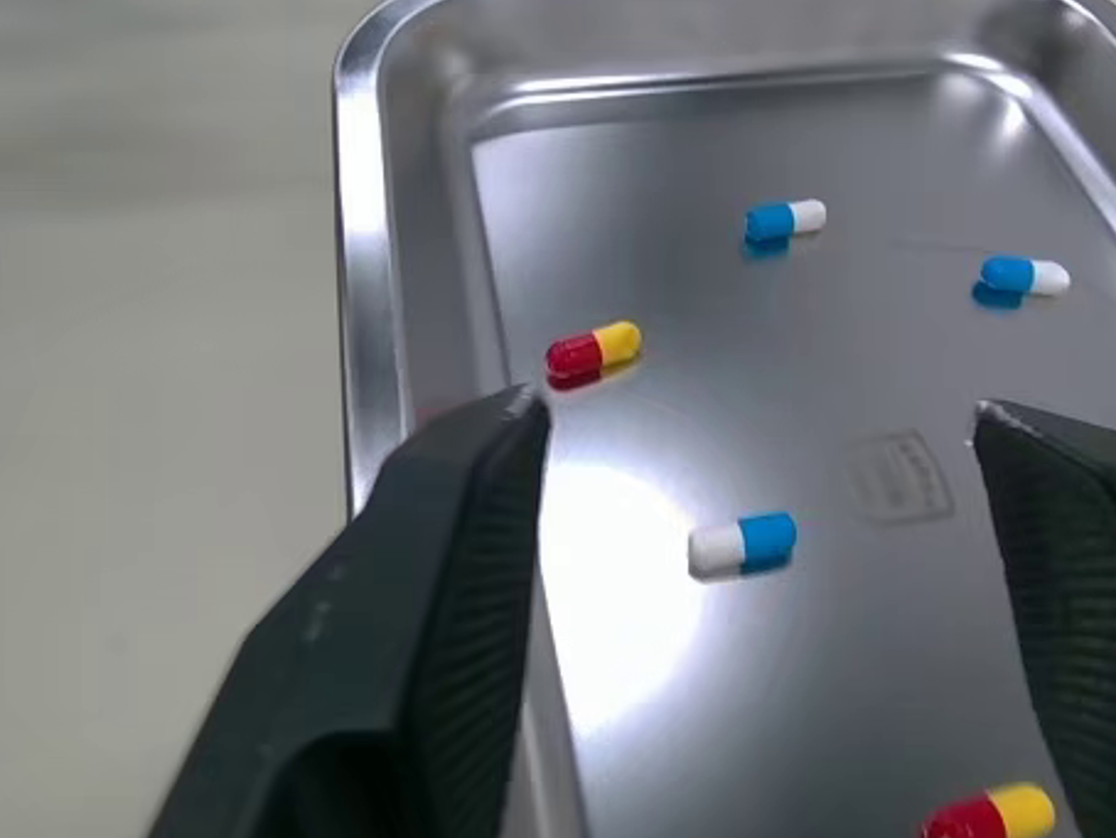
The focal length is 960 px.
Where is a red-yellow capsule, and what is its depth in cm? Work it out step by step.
Position in the image: (593, 352)
Edges: (549, 366), (640, 336)
Apparent size = √((640 − 549)² + (366 − 336)²) = 96 px
Physical size ≈ 2.0 cm
Depth = focal length × physical size / apparent size = 960 × 2.0 / 96 = 20.0 cm
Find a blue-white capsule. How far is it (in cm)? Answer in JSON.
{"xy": [743, 546], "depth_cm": 17.0}
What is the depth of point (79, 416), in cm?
18.1
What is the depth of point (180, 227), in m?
0.213
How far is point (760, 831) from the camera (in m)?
0.145
